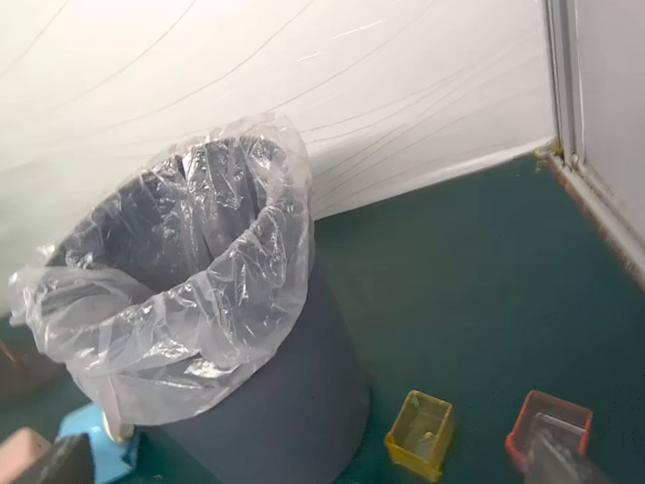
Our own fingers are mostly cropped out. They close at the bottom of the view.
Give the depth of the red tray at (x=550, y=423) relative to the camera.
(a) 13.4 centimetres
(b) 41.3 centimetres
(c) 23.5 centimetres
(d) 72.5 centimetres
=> (b)
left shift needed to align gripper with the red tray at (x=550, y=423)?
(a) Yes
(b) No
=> (b)
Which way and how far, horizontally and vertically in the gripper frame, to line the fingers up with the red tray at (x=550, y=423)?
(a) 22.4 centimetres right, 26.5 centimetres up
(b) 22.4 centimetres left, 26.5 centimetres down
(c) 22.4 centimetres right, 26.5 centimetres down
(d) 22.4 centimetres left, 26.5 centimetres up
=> (c)
